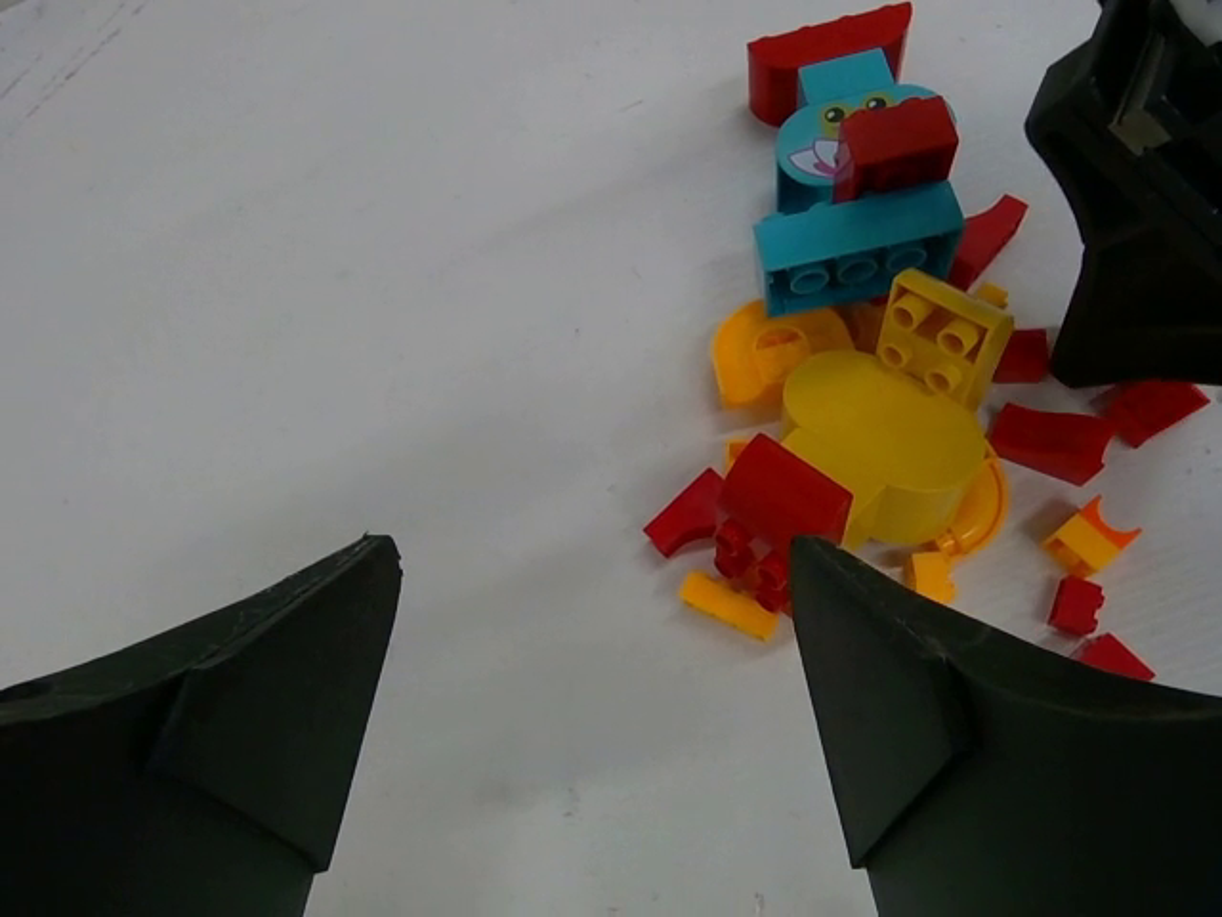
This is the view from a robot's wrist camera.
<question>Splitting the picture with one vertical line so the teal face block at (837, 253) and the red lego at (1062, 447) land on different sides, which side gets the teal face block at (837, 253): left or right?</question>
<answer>left</answer>
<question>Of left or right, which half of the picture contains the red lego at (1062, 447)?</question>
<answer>right</answer>
